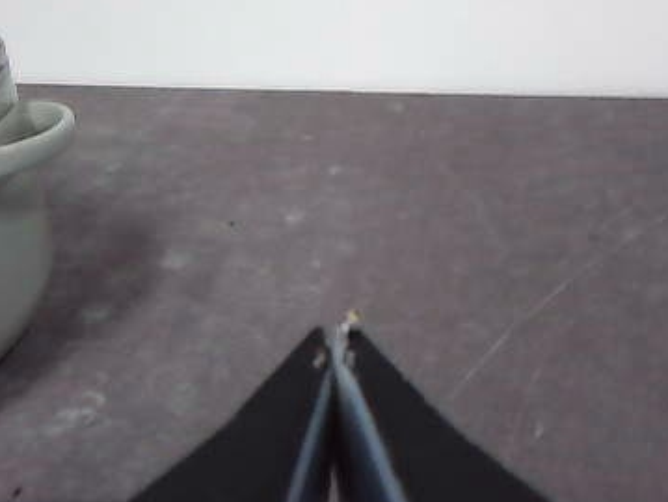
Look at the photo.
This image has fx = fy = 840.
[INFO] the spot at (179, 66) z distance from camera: 31in
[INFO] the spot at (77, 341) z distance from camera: 17in
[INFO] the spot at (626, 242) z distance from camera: 20in
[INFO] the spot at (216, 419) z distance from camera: 15in
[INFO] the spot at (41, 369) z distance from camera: 16in
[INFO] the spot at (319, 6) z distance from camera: 29in
